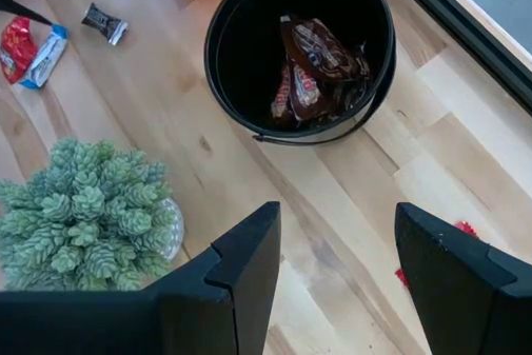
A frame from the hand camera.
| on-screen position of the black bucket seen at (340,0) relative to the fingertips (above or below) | Above. |
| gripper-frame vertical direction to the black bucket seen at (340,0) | Up. |
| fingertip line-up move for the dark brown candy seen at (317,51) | Left by 8 mm, then up by 42 mm. |
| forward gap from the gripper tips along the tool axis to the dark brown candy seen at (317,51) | 227 mm. |
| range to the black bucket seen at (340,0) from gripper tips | 245 mm. |
